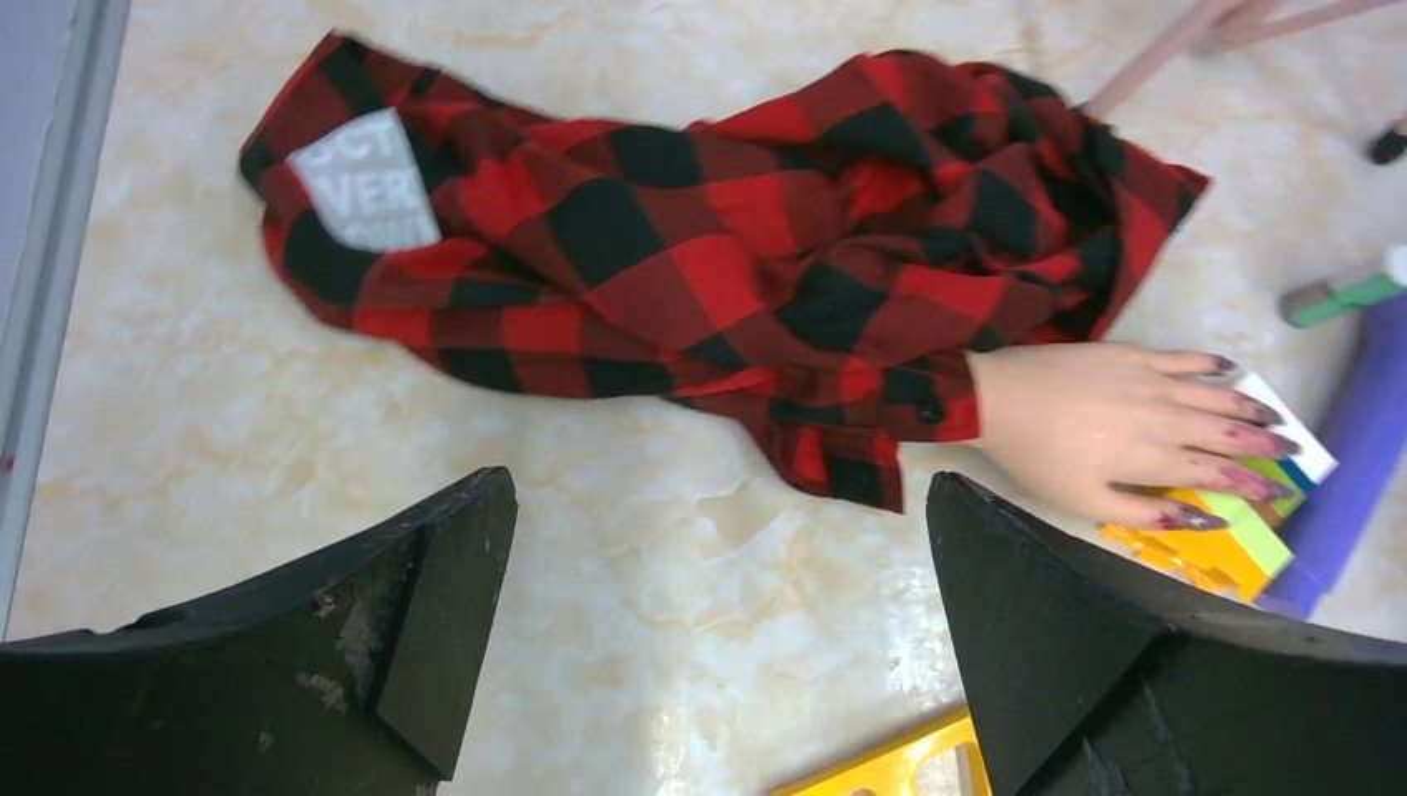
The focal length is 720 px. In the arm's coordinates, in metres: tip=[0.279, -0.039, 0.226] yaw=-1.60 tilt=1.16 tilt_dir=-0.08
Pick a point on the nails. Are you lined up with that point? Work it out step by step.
Nails: pixel (1248, 441)
Going straight down, the gripper lands at: (660, 561)
Error right in the picture ≈ 0.278 m
Error up in the picture ≈ 0.054 m
Picture right, in the arm's axes = (cos(yaw), sin(yaw)) = (cos(-1.60), sin(-1.60)) = (-0.029, -1.000)
Picture up, in the arm's axes = (-sin(yaw), cos(yaw)) = (1.000, -0.029)
Move = error right × picture right + error up × picture up = 0.278 × (-0.029, -1.000) + 0.054 × (1.000, -0.029) = (0.046, -0.280) m
Target = tip + move = (0.279, -0.039) + (0.046, -0.280) = (0.325, -0.319) m
Length of the move = √(0.046² + (-0.280)²) = 0.284 m
Lined up (within 0.02 m)? 0.284 ≥ 0.02, so no
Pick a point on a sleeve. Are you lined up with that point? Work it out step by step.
Sleeve: pixel (697, 232)
Going straight down, the gripper lands at: (660, 561)
Error right in the picture ≈ 0.007 m
Error up in the picture ≈ 0.128 m
Picture right, in the arm's axes = (cos(yaw), sin(yaw)) = (cos(-1.60), sin(-1.60)) = (-0.029, -1.000)
Picture up, in the arm's axes = (-sin(yaw), cos(yaw)) = (1.000, -0.029)
Move = error right × picture right + error up × picture up = 0.007 × (-0.029, -1.000) + 0.128 × (1.000, -0.029) = (0.128, -0.011) m
Target = tip + move = (0.279, -0.039) + (0.128, -0.011) = (0.407, -0.050) m
Length of the move = √(0.128² + (-0.011)²) = 0.128 m
Lined up (within 0.02 m)? 0.128 ≥ 0.02, so no
